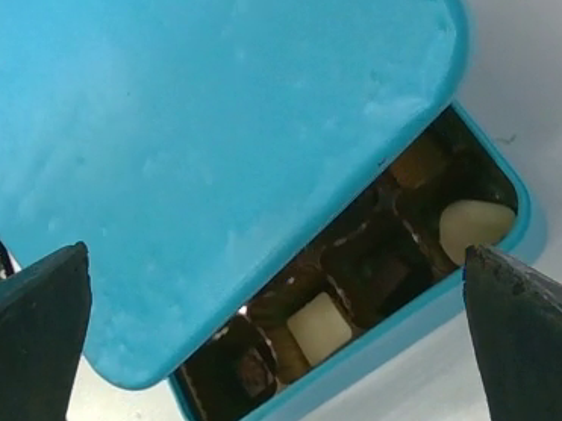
Estimate how far the point at <52, 123> lies from the point at <126, 415> in the physical scene.
approximately 9.0 in
Estimate how far the point at <217, 94> lies from the point at <464, 105> in the physical scene.
approximately 7.0 in
Estimate how far the point at <82, 146> lies from the point at <220, 28> in the physical scene.
approximately 2.6 in
Say the depth of the point at <217, 94>.
approximately 7.4 in
